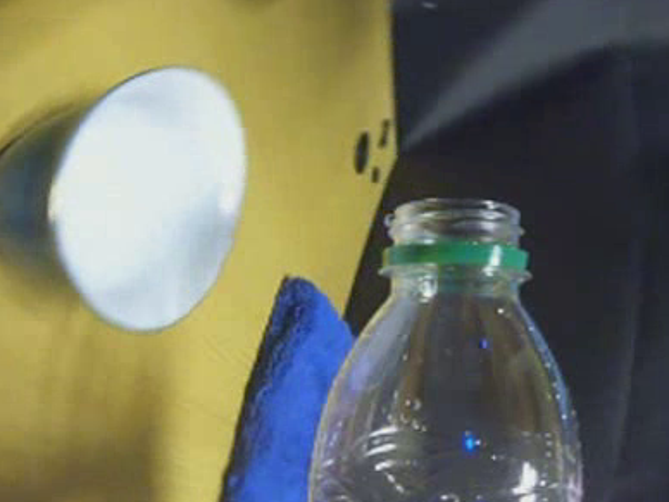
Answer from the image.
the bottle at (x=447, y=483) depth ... 4 in
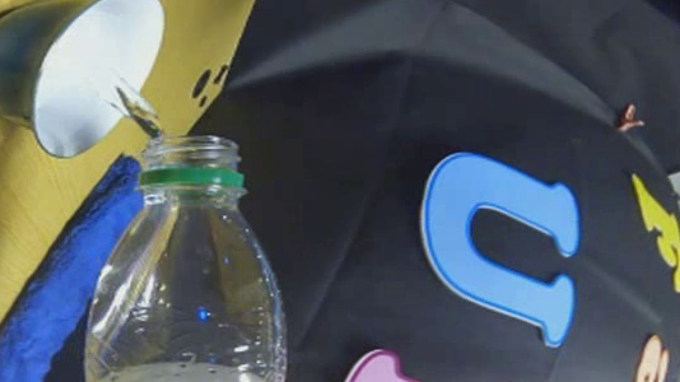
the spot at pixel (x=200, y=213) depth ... 4 in
